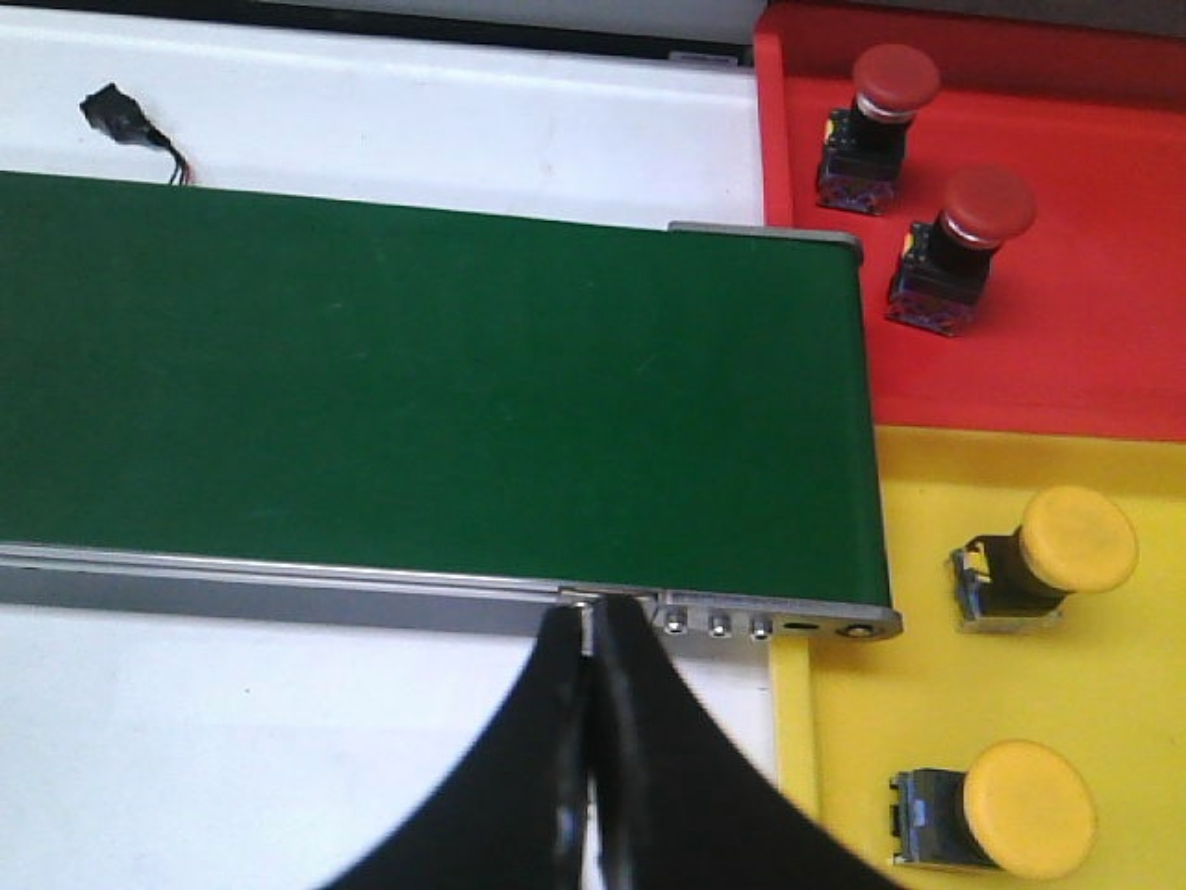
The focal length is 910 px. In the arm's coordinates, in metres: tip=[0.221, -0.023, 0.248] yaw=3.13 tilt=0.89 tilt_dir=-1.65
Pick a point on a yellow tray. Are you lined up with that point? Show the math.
Yellow tray: at (834, 744)
Spot straight below the gripper: (555, 855)
Gap right in the picture ≈ 0.104 m
Gap up in the picture ≈ 0.036 m
Picture right, in the arm's axes = (cos(yaw), sin(yaw)) = (cos(3.13), sin(3.13)) = (-1.000, 0.012)
Picture up, in the arm's axes = (-sin(yaw), cos(yaw)) = (-0.012, -1.000)
Move = gap right × picture right + gap up × picture up = 0.104 × (-1.000, 0.012) + 0.036 × (-0.012, -1.000) = (-0.104, -0.035) m
Target = tip + move = (0.221, -0.023) + (-0.104, -0.035) = (0.117, -0.058) m
Distance to move = √((-0.104)² + (-0.035)²) = 0.110 m
Lined up (within 0.02 m)? 0.110 ≥ 0.02, so no
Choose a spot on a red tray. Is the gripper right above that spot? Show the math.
Red tray: at (1112, 355)
Spot straight below the gripper: (555, 855)
Gap right in the picture ≈ 0.260 m
Gap up in the picture ≈ 0.211 m
Picture right, in the arm's axes = (cos(yaw), sin(yaw)) = (cos(3.13), sin(3.13)) = (-1.000, 0.012)
Picture up, in the arm's axes = (-sin(yaw), cos(yaw)) = (-0.012, -1.000)
Move = gap right × picture right + gap up × picture up = 0.260 × (-1.000, 0.012) + 0.211 × (-0.012, -1.000) = (-0.263, -0.208) m
Target = tip + move = (0.221, -0.023) + (-0.263, -0.208) = (-0.042, -0.231) m
Distance to move = √((-0.263)² + (-0.208)²) = 0.335 m
Lined up (within 0.02 m)? 0.335 ≥ 0.02, so no
